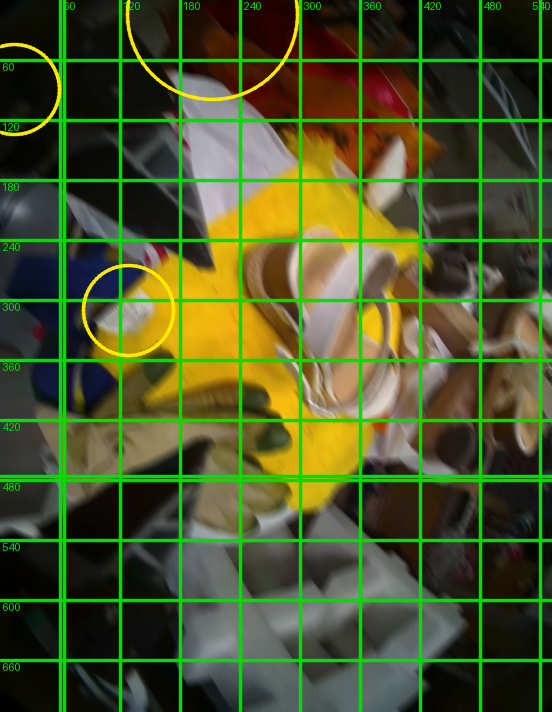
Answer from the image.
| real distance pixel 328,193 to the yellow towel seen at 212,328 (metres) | 0.161 |
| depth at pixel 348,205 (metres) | 0.263 |
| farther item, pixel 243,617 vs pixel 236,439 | pixel 243,617 |
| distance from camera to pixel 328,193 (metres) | 0.238 |
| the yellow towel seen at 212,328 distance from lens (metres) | 0.223 |
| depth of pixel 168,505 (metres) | 0.070 |
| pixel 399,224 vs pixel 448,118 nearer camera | pixel 399,224 |
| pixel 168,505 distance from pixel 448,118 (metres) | 3.353 |
